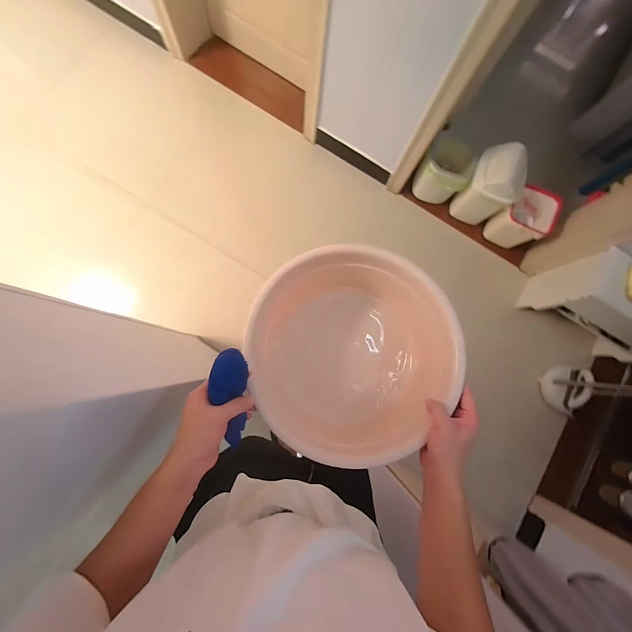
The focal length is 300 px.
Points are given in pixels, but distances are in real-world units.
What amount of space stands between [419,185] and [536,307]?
0.83 m

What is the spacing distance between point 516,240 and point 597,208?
30.8 cm

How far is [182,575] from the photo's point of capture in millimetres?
297

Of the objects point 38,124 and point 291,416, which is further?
point 38,124

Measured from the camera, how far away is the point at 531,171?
2.02 metres

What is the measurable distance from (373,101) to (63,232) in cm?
172.9

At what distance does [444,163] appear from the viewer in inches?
62.79

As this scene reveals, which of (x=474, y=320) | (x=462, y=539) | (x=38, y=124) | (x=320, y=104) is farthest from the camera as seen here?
(x=474, y=320)

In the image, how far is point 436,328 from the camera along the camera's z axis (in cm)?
52.3

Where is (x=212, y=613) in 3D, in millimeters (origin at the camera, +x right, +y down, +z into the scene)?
(-84, 241, 246)

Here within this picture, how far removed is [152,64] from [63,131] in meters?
0.61

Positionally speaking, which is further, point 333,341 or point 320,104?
point 320,104

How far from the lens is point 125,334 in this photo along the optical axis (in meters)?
0.62

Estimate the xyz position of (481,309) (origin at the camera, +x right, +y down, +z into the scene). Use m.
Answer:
(1.073, -0.040, 1.965)

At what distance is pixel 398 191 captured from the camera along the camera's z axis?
5.182 ft

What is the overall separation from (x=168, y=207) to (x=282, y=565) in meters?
2.27

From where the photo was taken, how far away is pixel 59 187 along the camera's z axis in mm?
1614

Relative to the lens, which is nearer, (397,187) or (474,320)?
(397,187)

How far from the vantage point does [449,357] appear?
0.49 meters

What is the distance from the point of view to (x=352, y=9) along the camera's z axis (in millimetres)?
997

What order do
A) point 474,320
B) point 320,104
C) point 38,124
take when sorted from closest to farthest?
1. point 320,104
2. point 38,124
3. point 474,320

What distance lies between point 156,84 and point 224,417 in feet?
7.15

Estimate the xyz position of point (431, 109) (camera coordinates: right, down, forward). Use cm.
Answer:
(42.0, -75.0, 110.2)
